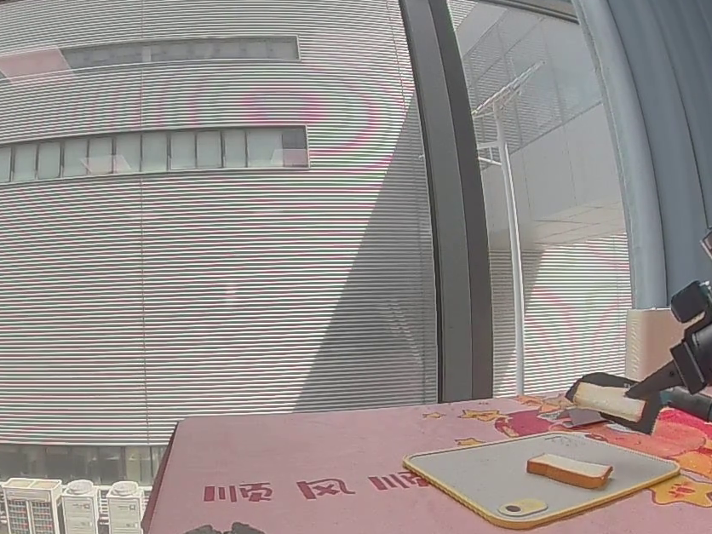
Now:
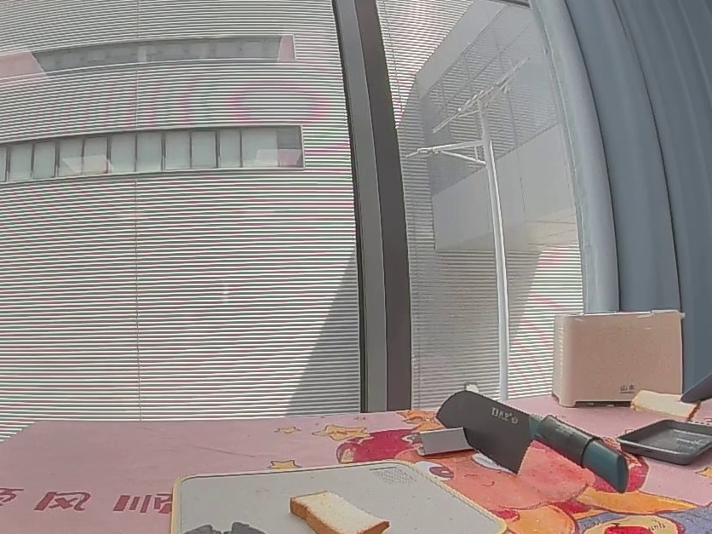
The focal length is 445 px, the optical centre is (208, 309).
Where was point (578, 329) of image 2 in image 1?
[648, 323]
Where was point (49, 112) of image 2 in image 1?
[131, 108]
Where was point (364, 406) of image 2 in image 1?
[439, 398]
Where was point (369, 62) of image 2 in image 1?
[448, 71]
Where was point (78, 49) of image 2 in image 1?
[158, 46]
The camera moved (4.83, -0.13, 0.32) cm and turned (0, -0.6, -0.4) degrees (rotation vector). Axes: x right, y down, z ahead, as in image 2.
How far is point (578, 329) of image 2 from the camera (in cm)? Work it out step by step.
Match in image 1: (648, 323)
Lens distortion: too large to triangulate
Estimated depth: about 11.8 cm
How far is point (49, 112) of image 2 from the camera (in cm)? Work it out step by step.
Match in image 1: (131, 108)
Lens distortion: too large to triangulate
Estimated depth: about 22.5 cm
